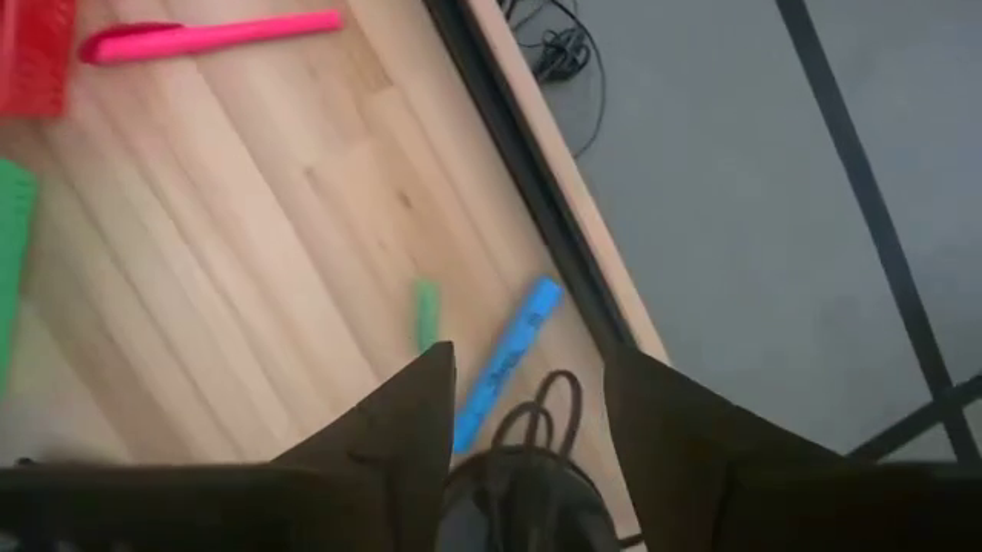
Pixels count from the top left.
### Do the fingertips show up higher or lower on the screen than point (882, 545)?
higher

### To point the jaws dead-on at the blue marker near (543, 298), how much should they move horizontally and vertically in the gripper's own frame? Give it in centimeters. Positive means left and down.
[-2.4, 6.2]

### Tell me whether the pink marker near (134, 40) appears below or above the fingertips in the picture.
above

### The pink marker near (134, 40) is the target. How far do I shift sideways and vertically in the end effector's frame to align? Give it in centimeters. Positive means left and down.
[20.1, -8.3]

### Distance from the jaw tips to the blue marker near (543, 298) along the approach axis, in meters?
0.184

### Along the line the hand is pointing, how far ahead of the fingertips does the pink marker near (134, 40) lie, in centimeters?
19.7

